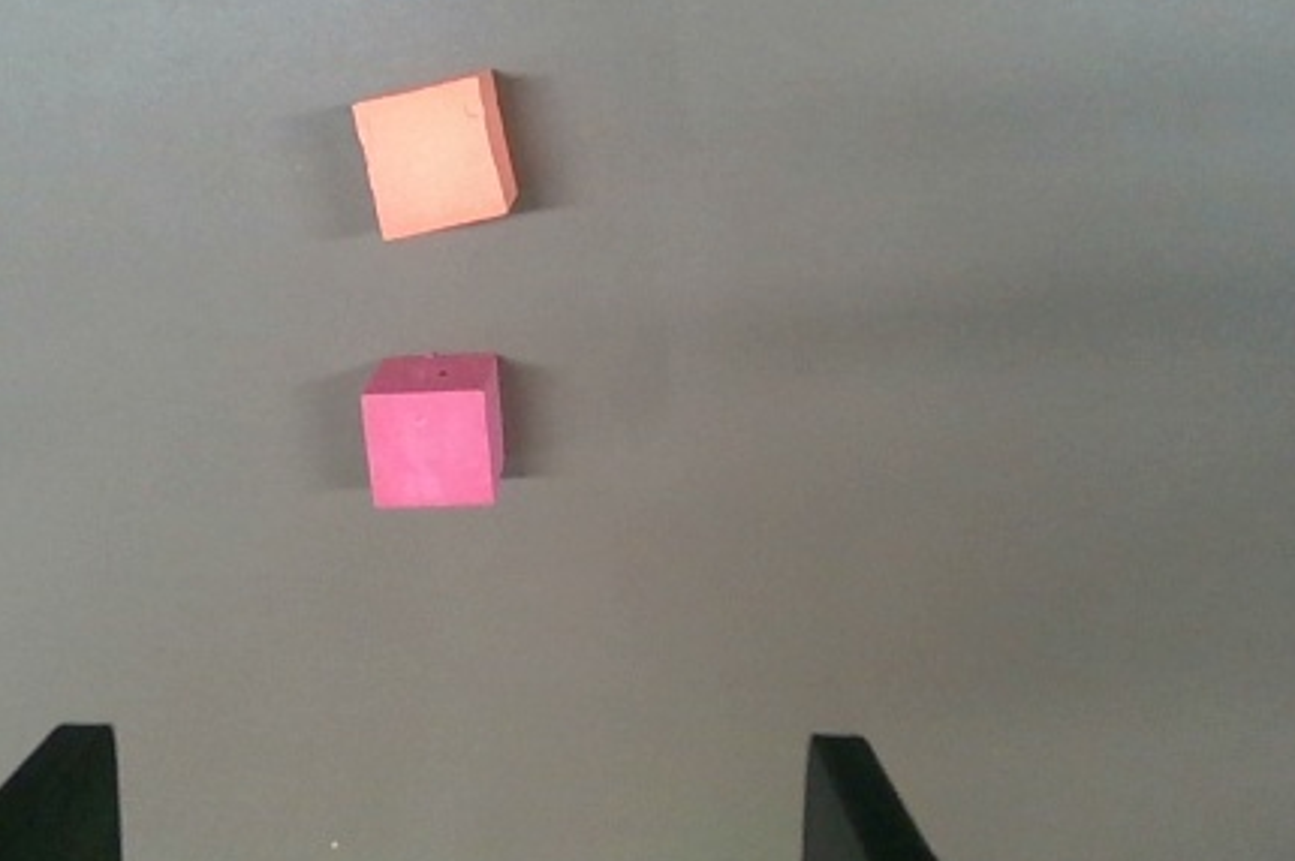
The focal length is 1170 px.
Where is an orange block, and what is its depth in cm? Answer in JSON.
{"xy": [438, 142], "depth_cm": 51.5}
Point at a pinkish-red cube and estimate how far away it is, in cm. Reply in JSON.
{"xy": [429, 407], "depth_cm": 55.7}
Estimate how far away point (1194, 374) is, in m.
0.590
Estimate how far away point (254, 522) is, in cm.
64.2
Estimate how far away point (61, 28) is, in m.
0.571
